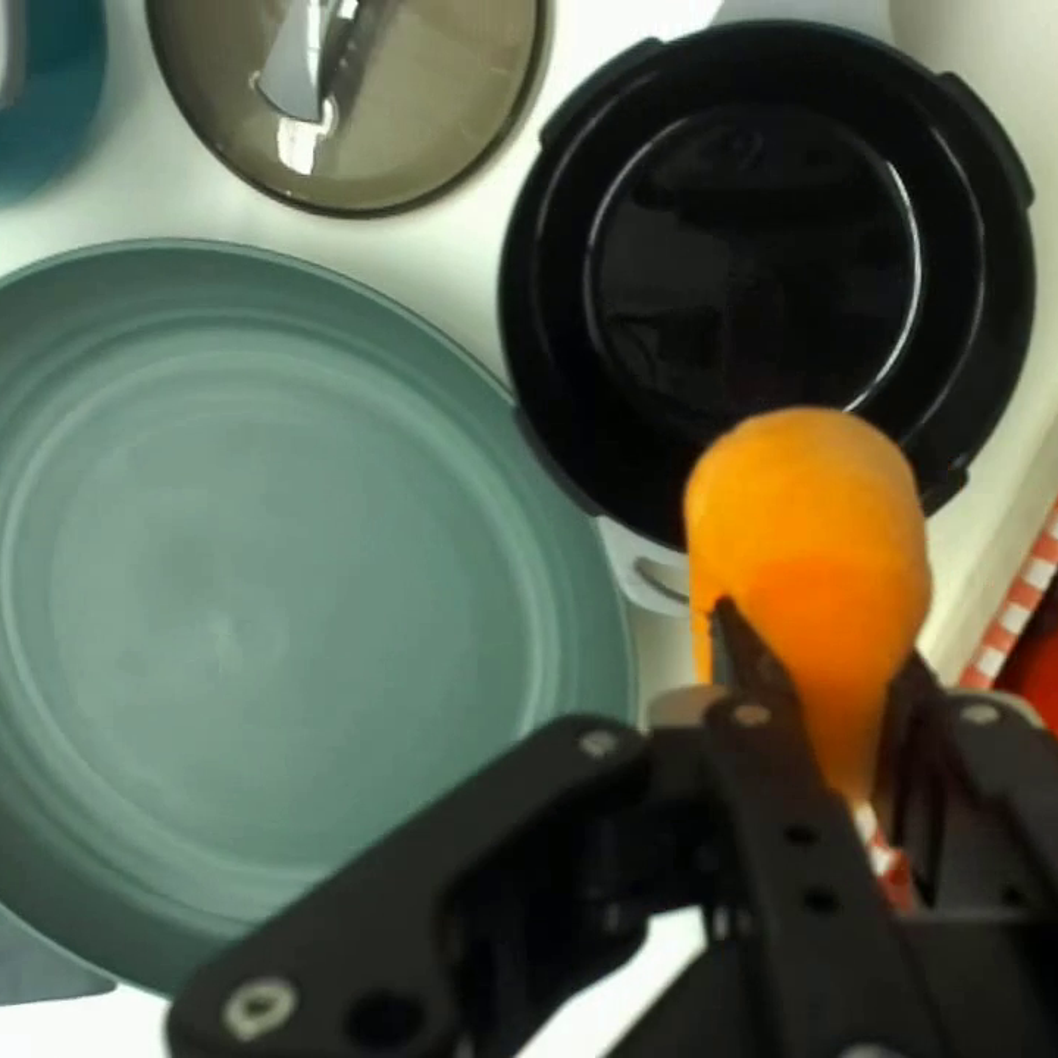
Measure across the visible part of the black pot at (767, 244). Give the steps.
Actual size ≈ 11.3 cm
Edge pixels: (499, 317), (1030, 239)
Size in pixels = √((1030 − 499)² + (317 − 239)²) = 537 px
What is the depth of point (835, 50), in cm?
22.0
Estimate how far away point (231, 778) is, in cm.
37.6
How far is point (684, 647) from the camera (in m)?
0.344
